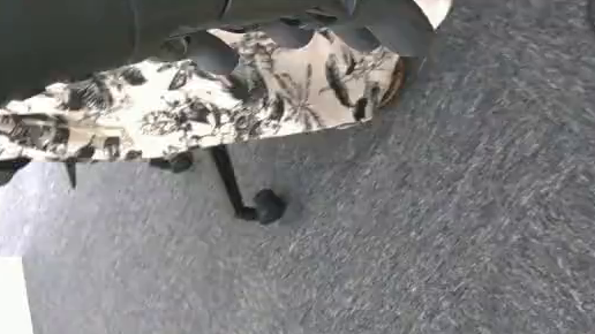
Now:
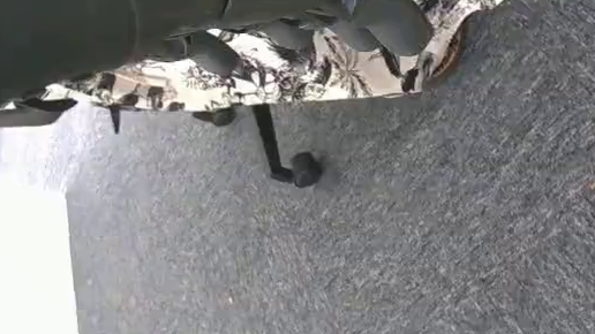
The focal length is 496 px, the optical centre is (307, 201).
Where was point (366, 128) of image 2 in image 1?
[323, 160]
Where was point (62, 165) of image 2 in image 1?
[16, 230]
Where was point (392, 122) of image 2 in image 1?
[347, 151]
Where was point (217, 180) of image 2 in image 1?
[180, 227]
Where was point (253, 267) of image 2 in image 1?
[225, 311]
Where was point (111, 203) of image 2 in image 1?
[71, 263]
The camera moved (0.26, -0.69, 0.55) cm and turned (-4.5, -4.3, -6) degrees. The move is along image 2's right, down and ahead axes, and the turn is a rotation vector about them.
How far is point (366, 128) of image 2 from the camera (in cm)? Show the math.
Match in image 1: (323, 160)
Lens distortion: small
With the camera's turn undone = (323, 160) rotated by (4.5, 4.3, 6) degrees = (367, 124)
Disparity in y = 124 − 128 = -4 px, too small to triangulate
Estimated depth ≈ 68.5 cm
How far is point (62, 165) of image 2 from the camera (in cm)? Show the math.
Match in image 1: (16, 230)
Lens distortion: small
With the camera's turn undone = (16, 230) rotated by (4.5, 4.3, 6) degrees = (64, 163)
Disparity in x = 64 − 62 = 2 px, too small to triangulate
Estimated depth ≈ 182.8 cm
